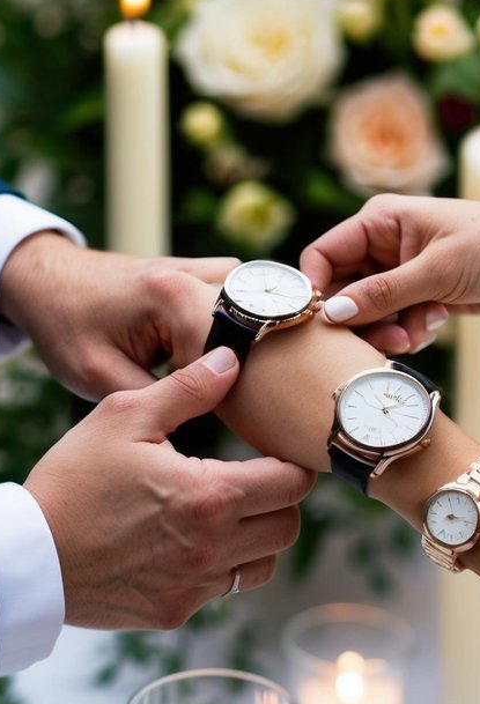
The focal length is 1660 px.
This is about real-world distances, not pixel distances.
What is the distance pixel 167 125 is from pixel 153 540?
66 cm

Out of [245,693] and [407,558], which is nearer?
[245,693]

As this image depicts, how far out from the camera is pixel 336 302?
3.40ft

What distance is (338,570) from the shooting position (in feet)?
4.92

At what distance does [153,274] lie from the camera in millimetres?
1166

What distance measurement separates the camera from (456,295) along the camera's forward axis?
107 centimetres

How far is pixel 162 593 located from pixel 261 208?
0.51 metres

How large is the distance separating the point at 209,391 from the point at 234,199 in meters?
0.43

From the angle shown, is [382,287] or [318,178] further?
[318,178]

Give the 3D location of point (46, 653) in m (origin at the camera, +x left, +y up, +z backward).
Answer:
(0.12, -0.18, -1.00)

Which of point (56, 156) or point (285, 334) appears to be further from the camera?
point (56, 156)

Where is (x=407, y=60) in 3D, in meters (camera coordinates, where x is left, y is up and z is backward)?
(-0.15, 0.26, -1.50)

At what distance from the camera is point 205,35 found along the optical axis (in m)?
1.44

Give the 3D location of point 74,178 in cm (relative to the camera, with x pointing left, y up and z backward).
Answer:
(16, 17, -162)

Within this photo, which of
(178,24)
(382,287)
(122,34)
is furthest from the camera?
(178,24)

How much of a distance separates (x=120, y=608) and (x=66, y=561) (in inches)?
2.1

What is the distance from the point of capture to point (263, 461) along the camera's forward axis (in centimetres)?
101

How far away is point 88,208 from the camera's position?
159 centimetres

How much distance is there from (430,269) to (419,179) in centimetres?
39

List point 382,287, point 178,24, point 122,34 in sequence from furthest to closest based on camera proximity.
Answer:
point 178,24
point 122,34
point 382,287

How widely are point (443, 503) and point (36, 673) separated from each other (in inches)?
22.4

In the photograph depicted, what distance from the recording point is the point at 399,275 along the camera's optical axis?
1034 millimetres

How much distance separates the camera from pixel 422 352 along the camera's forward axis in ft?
4.75
